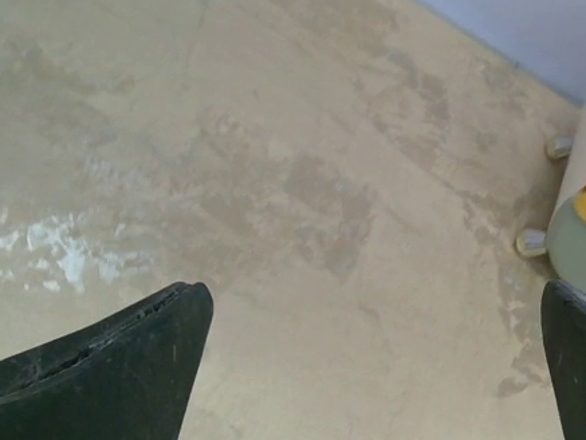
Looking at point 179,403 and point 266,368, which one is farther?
point 266,368

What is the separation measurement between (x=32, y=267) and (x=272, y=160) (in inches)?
6.33

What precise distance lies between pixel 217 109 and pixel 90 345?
32.4 cm

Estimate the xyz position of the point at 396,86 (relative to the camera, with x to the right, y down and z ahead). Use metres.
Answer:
(0.090, -0.116, 0.490)

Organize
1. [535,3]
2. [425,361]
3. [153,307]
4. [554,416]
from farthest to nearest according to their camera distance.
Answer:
[535,3], [554,416], [425,361], [153,307]

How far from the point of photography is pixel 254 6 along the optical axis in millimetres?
459

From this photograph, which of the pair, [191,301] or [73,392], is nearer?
[73,392]

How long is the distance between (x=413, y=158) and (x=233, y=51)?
0.16 m

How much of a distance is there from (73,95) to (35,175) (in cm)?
5.7

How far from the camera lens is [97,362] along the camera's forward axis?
0.10m

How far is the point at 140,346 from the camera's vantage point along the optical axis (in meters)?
0.12

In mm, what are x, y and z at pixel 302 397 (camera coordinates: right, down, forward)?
(7, 109, 366)

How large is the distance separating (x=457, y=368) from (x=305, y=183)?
17.6cm

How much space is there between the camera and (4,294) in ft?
1.08

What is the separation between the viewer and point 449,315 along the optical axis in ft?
1.41

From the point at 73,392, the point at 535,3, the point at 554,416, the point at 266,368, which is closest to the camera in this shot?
the point at 73,392

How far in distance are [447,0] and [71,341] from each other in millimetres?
534

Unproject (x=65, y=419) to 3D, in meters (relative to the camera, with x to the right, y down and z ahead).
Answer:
(-0.033, 0.029, 0.093)

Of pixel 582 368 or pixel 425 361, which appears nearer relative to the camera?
pixel 582 368

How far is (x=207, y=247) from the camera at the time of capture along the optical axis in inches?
14.82

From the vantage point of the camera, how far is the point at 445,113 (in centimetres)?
50.2

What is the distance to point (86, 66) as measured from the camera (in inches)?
15.26

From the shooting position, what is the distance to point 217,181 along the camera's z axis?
395mm
